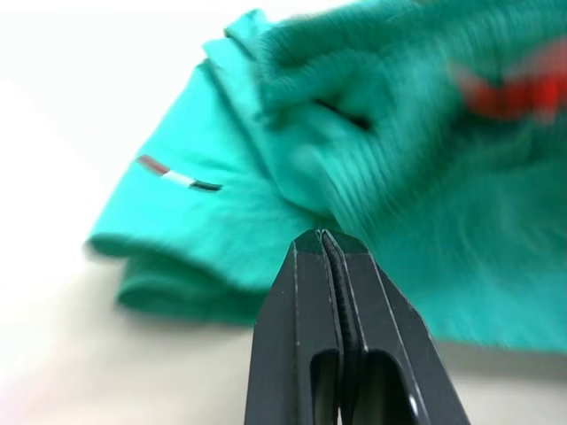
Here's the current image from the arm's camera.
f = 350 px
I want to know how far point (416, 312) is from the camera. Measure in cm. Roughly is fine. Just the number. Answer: 6
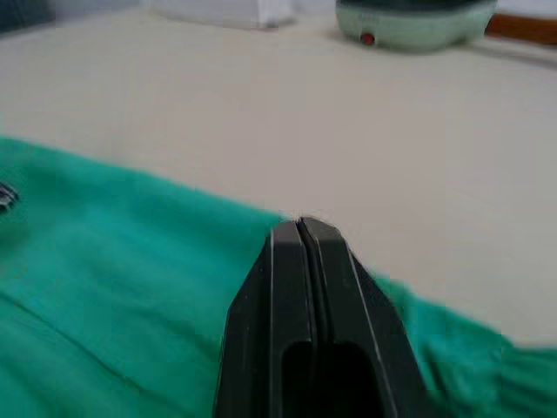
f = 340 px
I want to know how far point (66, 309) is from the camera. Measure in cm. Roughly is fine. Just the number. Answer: 13
